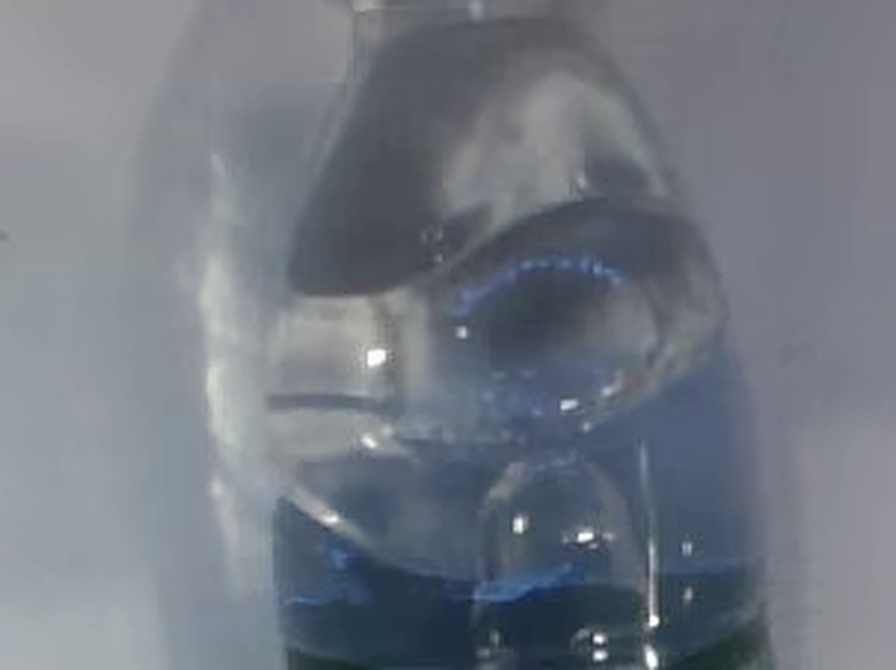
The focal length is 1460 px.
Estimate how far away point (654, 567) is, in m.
0.158
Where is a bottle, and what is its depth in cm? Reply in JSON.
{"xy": [517, 558], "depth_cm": 15.6}
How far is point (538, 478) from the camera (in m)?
0.155
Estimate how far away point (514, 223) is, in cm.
15.6
